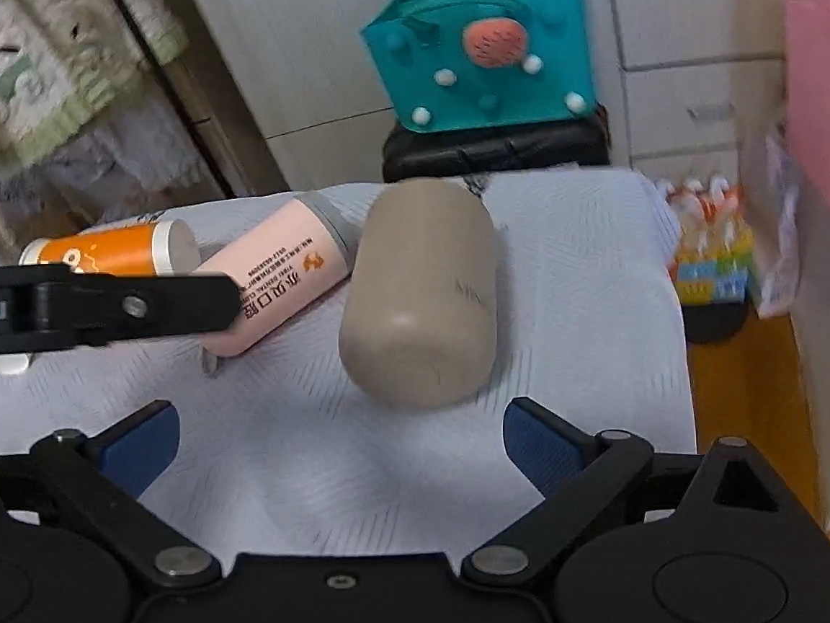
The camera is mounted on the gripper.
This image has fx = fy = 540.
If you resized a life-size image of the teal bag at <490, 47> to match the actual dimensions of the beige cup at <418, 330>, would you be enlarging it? no
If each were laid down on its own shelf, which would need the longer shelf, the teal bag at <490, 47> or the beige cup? the teal bag
